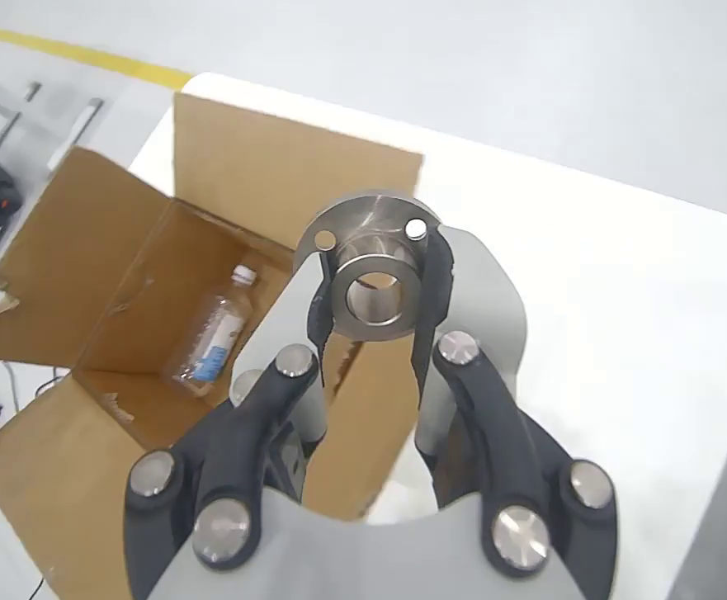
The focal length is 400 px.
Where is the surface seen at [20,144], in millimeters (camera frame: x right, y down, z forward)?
(-1838, -821, 2020)

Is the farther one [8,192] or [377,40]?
[8,192]

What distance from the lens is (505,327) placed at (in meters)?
0.094

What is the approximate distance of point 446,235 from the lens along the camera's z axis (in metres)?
0.114

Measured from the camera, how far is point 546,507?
64mm

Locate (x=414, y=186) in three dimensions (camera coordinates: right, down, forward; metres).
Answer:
(0.038, -0.087, 0.301)

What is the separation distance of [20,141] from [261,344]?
2793 millimetres

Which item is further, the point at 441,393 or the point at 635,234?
the point at 635,234

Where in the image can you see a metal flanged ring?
[370,229]

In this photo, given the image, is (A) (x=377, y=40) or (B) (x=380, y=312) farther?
(A) (x=377, y=40)

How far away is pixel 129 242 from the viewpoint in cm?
44.9

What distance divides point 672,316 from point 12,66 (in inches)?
141.60

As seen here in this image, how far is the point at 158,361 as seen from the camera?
0.551 meters

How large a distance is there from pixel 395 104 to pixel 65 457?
1.311 m

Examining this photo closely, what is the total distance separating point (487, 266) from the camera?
0.105 meters

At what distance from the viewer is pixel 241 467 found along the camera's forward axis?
7.0 centimetres

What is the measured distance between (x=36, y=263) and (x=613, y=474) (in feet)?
1.980

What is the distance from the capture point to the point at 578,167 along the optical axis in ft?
3.507
